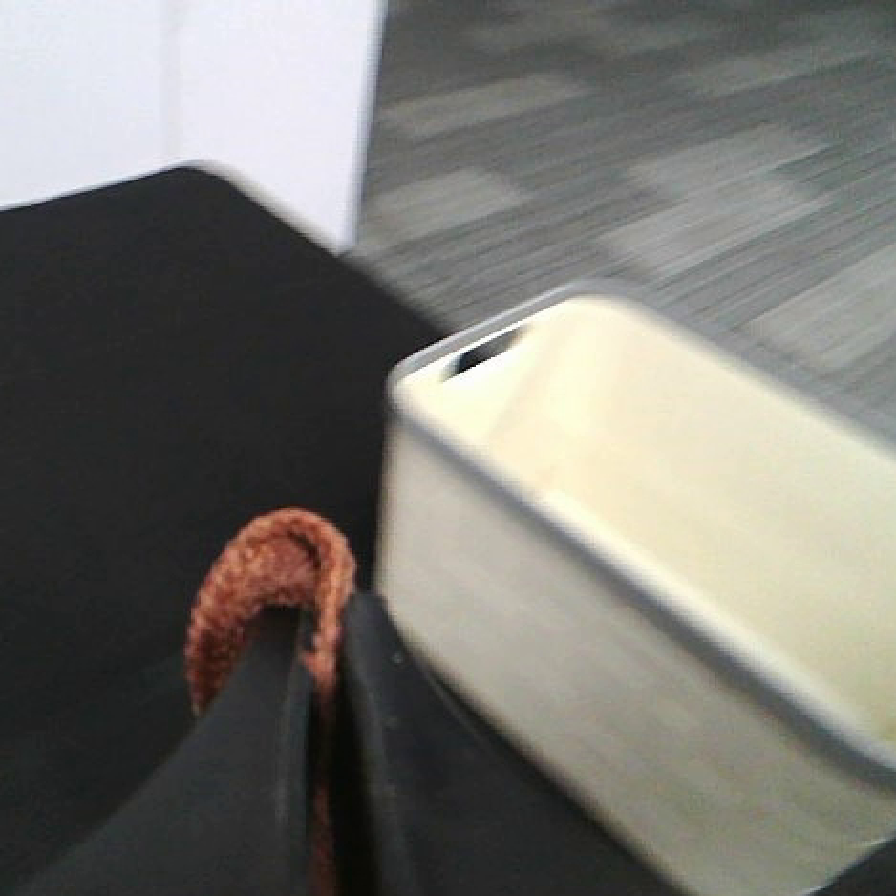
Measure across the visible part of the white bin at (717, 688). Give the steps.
Physical size ≈ 30.9 cm
Opposite edges: (520, 746), (824, 410)
Size in pixels = sqrt((824 - 520)^2 + (746 - 410)^2) = 453 px
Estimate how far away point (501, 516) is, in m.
0.57
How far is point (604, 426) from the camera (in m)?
0.78
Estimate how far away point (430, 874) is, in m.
0.06
